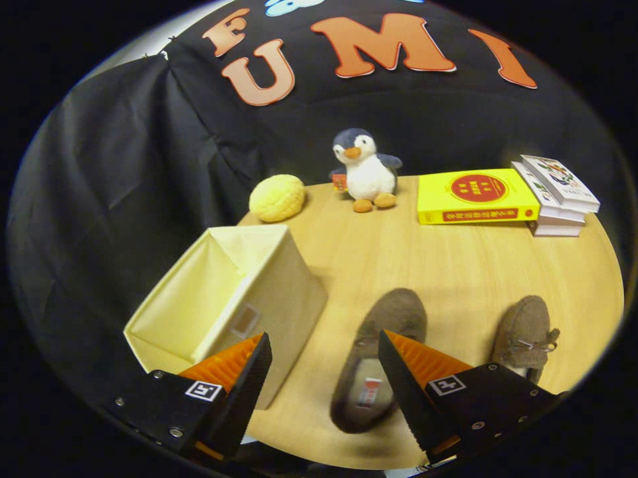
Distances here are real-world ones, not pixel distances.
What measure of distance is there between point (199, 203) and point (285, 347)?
0.930 metres

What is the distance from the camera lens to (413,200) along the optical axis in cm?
50.4

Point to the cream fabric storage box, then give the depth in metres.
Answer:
(222, 299), 0.398 metres

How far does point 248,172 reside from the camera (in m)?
0.988

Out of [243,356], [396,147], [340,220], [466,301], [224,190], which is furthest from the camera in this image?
[224,190]

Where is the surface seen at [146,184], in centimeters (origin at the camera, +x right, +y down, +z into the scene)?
(-73.2, -27.7, 68.4)

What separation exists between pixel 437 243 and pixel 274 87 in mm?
799

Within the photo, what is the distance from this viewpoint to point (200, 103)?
733mm

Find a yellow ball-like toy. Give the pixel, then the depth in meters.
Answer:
(277, 198), 0.564 meters

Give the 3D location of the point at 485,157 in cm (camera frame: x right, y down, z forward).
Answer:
(52.6, -30.9, 49.6)

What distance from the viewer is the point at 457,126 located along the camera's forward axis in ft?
1.569

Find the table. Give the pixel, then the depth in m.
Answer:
[462, 279], 0.295 m

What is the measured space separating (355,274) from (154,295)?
362mm

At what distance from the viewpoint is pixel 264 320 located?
21.3 cm

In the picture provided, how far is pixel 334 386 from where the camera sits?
232 mm

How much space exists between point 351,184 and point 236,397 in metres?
0.523

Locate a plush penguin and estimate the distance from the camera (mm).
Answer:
(364, 169), 486 mm

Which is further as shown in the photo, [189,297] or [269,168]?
[269,168]

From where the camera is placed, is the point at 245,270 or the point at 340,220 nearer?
the point at 245,270

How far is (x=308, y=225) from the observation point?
0.566 m

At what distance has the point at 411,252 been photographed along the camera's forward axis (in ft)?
1.259
